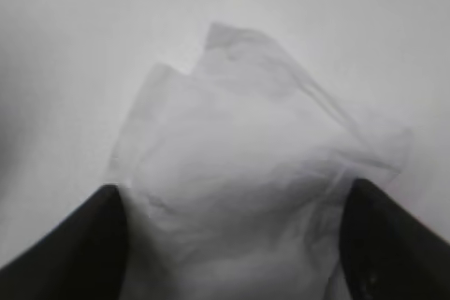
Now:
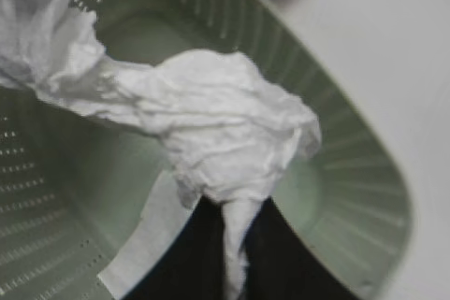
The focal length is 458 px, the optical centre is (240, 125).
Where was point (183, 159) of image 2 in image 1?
moved
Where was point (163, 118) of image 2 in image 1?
moved
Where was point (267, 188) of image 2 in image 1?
moved
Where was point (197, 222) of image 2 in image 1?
on the gripper
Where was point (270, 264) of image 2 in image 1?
on the gripper
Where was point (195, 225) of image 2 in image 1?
on the gripper
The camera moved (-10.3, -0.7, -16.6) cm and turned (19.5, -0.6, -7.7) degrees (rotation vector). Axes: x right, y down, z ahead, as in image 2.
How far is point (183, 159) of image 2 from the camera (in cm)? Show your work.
In image 1: it moved, so can't triangulate
Estimated depth ≈ 11.1 cm
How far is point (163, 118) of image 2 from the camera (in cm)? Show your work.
In image 1: it moved, so can't triangulate
Estimated depth ≈ 11.4 cm
